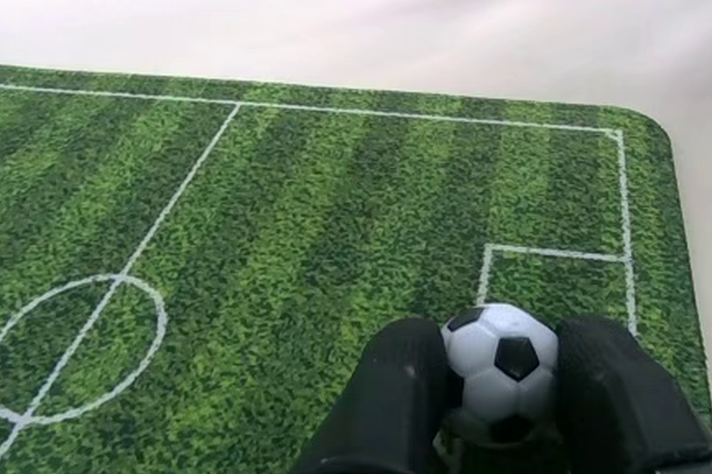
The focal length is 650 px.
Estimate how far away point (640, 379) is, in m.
0.075
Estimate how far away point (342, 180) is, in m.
0.159
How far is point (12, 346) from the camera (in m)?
0.126
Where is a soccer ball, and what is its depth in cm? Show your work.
Position in the image: (500, 369)
Opposite edges: (499, 303), (499, 446)
Apparent size = 446 - 303 = 143 px
Real size ~ 2.1 cm
Distance from the camera = focal length * real size / apparent size = 650 * 2.1 / 143 = 9.5 cm
